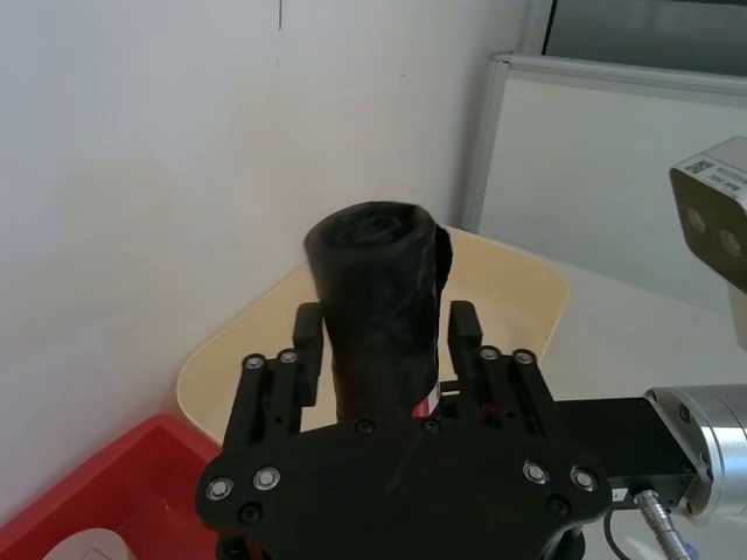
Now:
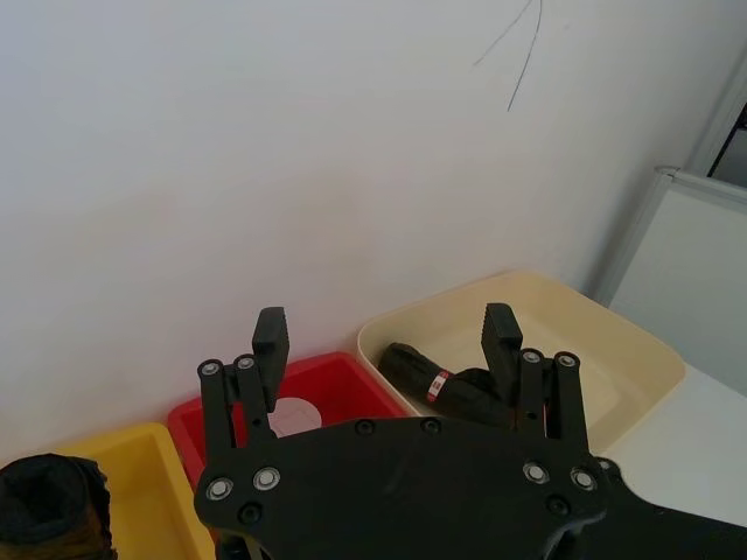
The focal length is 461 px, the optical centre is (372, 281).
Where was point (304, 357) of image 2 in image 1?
[110, 440]
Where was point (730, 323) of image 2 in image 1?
[595, 207]
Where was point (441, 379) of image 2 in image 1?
hidden
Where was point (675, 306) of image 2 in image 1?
[542, 202]
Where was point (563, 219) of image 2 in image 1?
[406, 142]
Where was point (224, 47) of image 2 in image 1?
out of view
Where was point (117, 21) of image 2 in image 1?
out of view
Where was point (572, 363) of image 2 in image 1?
on the gripper
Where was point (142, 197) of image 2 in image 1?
out of view
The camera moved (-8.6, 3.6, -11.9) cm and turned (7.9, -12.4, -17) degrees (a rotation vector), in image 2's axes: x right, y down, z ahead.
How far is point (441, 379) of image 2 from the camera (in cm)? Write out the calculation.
In image 1: hidden, so can't triangulate
Depth ≈ 50.5 cm
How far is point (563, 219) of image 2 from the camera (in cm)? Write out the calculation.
In image 1: (406, 142)
Lens distortion: small
Without the rotation = (406, 142) rotated by (-7.9, 12.4, 17) degrees = (537, 234)
Disparity in x = 537 - 563 = -26 px
Pixels from centre = 537 - 372 = 165 px
Depth = (focal length × move right - pixels from centre × move ahead) / disparity = (461 × (-8.6) - 165 × (-11.9)) / (-26) = (-3964.6 - (-1963.5)) / (-26) = -2001.1 / (-26) = 77.0 cm
